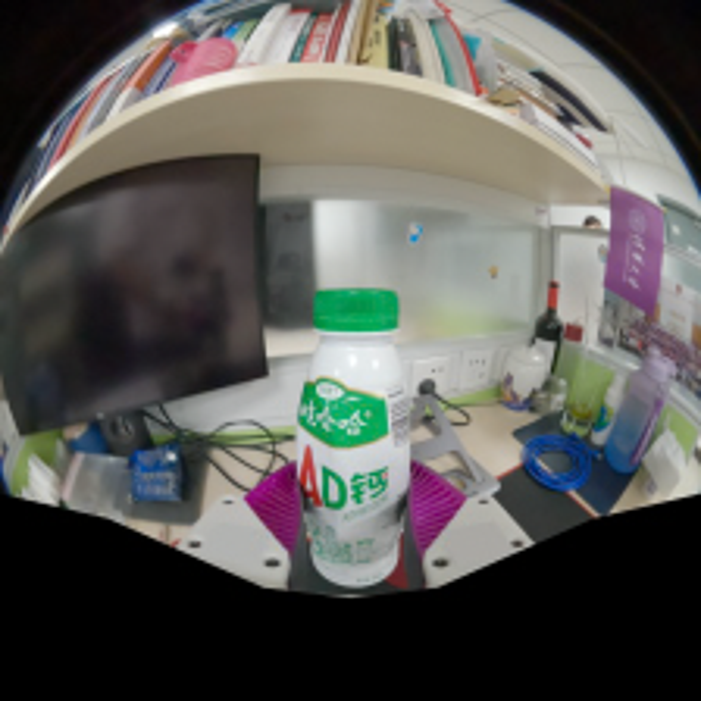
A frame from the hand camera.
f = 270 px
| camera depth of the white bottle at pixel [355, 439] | 9.2 centimetres |
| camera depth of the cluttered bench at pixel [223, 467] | 43.2 centimetres |
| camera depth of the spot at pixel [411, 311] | 54.1 centimetres |
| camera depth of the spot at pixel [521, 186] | 44.9 centimetres |
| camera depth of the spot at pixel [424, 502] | 9.5 centimetres |
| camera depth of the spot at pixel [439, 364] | 57.6 centimetres |
